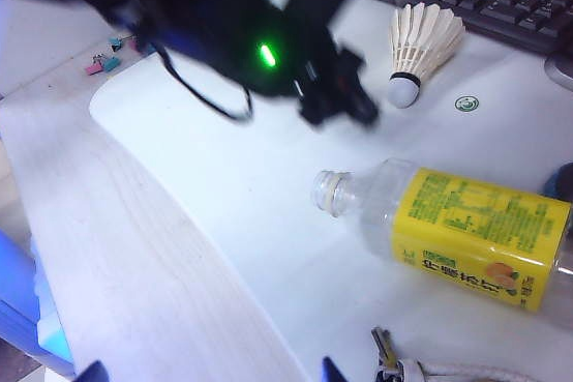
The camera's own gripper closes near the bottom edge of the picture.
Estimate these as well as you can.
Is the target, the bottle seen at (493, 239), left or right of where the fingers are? right
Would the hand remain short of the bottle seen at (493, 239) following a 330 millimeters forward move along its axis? no
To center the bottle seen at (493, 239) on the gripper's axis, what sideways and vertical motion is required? 131 millimeters right / 77 millimeters down
